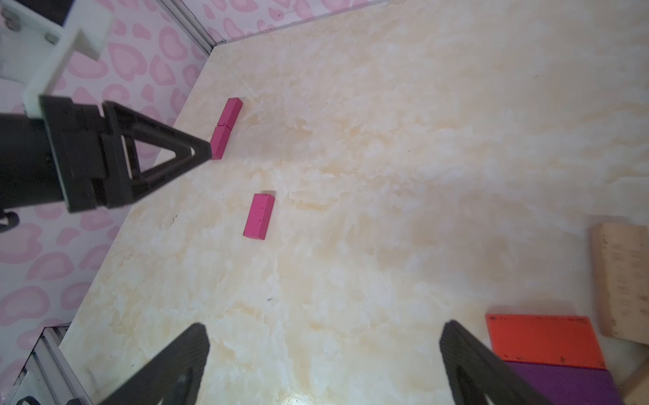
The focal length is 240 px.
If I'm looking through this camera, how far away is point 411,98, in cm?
31 cm or so.
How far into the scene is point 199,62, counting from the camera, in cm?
66 cm, roughly.
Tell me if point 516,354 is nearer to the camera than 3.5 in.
no
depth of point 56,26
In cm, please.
The depth is 14 cm.
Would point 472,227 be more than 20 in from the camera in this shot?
no
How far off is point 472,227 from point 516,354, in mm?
Best guess: 98 mm.
